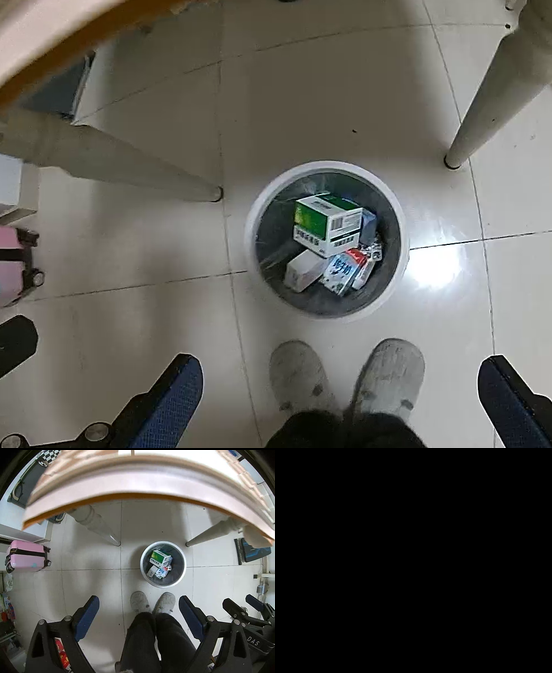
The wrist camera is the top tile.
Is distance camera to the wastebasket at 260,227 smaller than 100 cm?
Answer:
yes
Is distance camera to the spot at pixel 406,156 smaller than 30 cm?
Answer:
no
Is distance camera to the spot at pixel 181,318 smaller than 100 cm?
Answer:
yes
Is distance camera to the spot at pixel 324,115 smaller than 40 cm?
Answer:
no
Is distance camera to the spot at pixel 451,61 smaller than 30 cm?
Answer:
no
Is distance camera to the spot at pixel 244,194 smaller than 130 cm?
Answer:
yes
